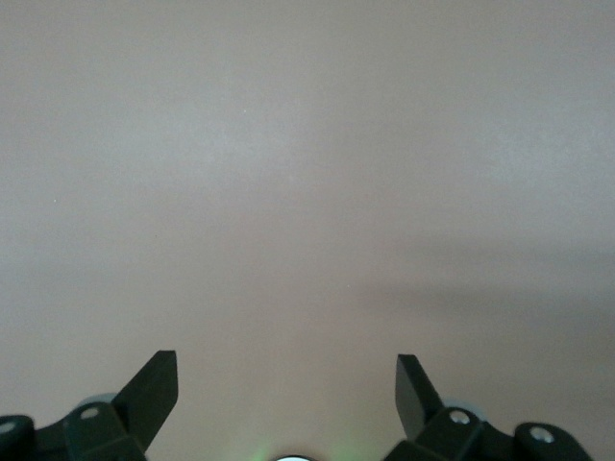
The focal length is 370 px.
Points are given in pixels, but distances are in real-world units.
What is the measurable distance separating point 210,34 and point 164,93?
126 mm

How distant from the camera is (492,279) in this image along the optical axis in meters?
0.633

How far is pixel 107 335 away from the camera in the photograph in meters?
0.693

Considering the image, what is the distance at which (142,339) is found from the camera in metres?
0.689

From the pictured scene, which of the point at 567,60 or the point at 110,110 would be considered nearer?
the point at 567,60

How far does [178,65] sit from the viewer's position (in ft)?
2.057

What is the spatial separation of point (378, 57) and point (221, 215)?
1.221 feet

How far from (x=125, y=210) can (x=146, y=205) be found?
0.136ft

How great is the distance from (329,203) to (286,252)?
112 mm

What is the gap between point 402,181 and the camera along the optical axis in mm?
624

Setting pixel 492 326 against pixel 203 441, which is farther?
pixel 203 441

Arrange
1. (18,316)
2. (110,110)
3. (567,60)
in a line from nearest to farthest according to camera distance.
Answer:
1. (567,60)
2. (110,110)
3. (18,316)

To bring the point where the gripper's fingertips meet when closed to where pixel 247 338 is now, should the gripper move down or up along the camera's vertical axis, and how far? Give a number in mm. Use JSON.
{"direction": "down", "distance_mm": 126}

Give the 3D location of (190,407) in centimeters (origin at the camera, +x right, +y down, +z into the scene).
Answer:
(-22.6, 32.7, 69.9)

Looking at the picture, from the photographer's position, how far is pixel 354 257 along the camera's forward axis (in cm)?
64.4

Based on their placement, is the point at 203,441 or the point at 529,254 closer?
the point at 529,254

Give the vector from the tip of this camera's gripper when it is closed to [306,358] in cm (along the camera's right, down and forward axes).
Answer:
(0.2, 16.2, 50.7)

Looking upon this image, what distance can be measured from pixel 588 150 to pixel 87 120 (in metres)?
0.846

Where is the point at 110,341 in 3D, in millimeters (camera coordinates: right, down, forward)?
(-375, 201, 694)

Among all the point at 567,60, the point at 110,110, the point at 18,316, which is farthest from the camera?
the point at 18,316

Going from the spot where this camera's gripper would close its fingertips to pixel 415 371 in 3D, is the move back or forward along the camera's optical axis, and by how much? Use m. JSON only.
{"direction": "back", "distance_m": 0.029}

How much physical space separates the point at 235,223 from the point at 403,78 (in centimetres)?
37.0

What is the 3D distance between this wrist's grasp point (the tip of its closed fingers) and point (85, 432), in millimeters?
83

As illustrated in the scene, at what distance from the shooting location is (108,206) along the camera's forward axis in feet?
2.180

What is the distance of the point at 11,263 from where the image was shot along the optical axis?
0.689 m

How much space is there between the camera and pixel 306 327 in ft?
2.180

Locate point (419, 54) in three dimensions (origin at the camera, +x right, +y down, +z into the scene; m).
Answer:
(0.176, -0.292, 0.598)
